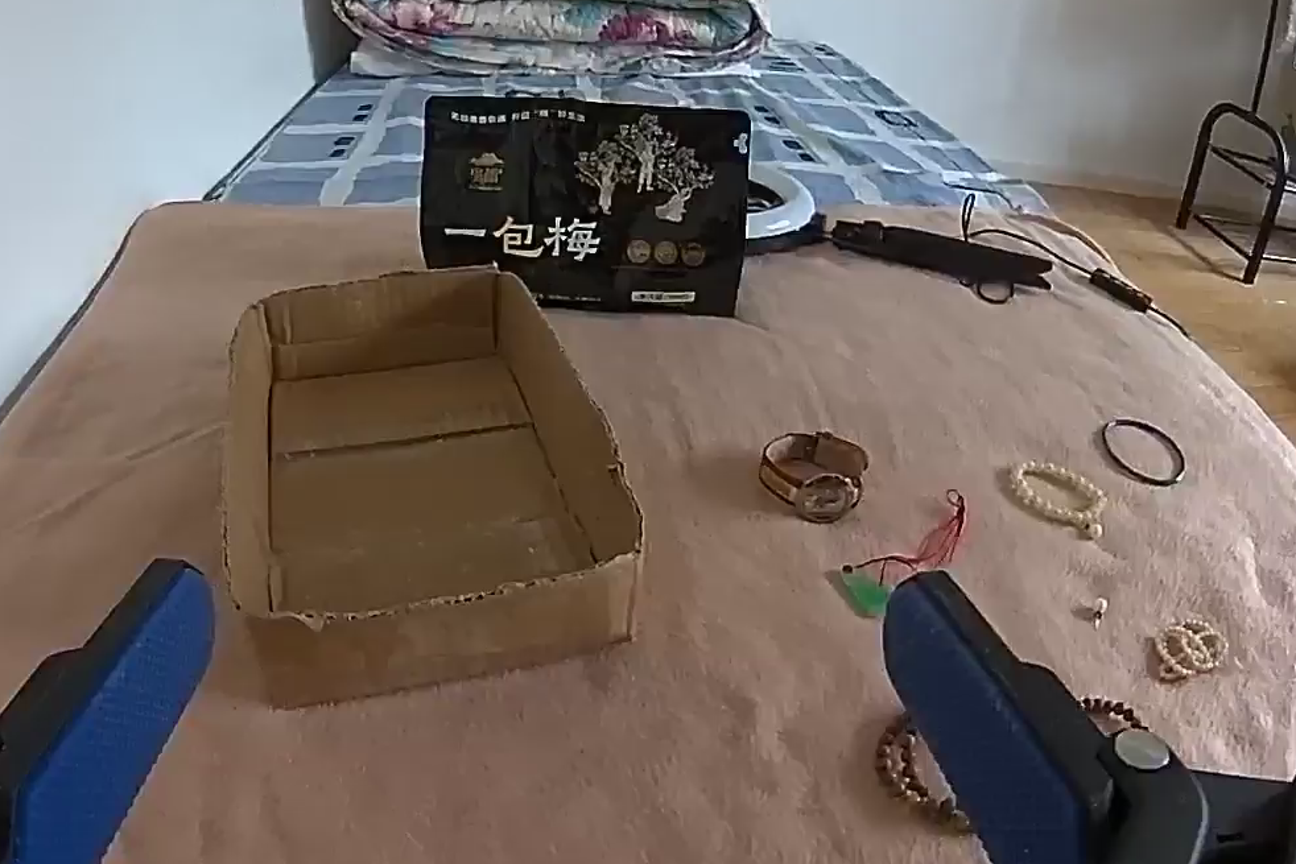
Compared to 400 millimeters, is the black snack bag seen at (614, 207) wider?

no

Before I go further, how long is the black snack bag seen at (614, 207)?

Best guess, 233 millimeters.

Which of the black snack bag seen at (614, 207) and the cardboard box seen at (430, 511) is at the front, depth-wise?

The cardboard box, by the look of it.

How far is the brown-strap watch seen at (812, 468) from where the picture was taken?

Estimated at 444 millimeters.

